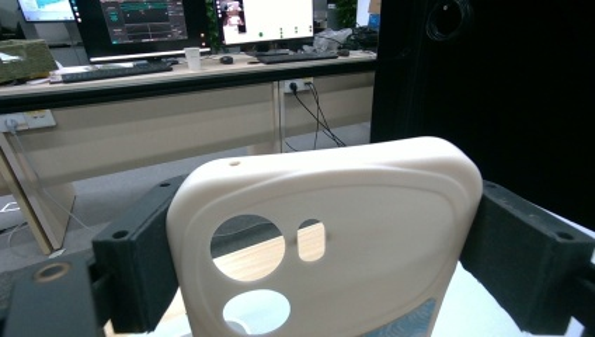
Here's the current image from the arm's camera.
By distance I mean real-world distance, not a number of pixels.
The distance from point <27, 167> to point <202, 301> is 1716mm.
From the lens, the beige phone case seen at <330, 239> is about 80mm away.
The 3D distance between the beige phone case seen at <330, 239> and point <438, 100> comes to 1425mm.
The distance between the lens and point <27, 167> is 1338mm.
